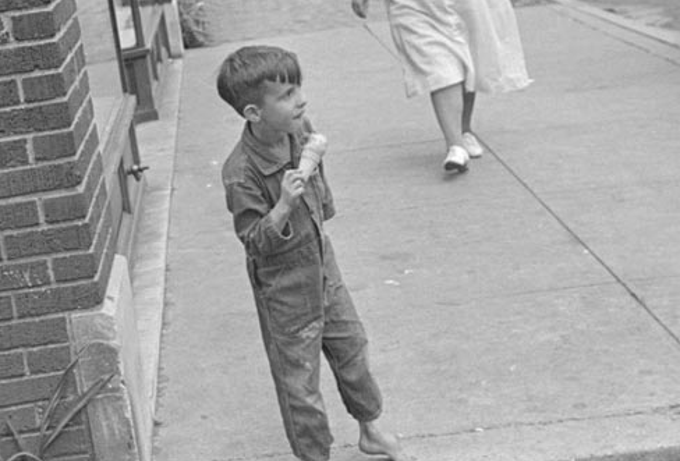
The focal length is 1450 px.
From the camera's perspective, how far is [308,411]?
3.95 m

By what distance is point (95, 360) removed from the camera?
3.92 metres

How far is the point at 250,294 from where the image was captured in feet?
19.7

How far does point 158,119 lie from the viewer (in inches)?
397

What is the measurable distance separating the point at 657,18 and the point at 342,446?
33.9 feet

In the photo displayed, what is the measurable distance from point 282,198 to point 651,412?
1.39 meters

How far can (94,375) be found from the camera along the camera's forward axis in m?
3.93

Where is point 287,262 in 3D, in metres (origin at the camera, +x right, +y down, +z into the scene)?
(-0.14, 0.08, 3.86)

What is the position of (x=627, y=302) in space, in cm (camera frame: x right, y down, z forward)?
(104, 26, 537)

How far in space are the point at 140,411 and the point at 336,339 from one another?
2.15 feet

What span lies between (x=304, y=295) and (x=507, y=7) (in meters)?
4.29

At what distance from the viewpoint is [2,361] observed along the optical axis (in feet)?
12.8

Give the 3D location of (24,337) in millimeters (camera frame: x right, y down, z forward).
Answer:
(-851, 290, 3886)

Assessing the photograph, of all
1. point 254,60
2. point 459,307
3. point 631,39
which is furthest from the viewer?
point 631,39

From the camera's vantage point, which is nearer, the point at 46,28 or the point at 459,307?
the point at 46,28

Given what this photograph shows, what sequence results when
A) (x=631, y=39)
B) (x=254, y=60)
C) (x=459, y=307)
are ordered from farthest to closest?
(x=631, y=39), (x=459, y=307), (x=254, y=60)

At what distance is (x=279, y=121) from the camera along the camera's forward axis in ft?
12.1

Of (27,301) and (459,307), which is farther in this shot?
(459,307)

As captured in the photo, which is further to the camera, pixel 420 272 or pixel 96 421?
pixel 420 272

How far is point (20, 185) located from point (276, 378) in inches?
34.2

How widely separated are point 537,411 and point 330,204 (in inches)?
36.6

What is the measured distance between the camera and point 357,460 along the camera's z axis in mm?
4193

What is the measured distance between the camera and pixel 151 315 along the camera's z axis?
5609 mm
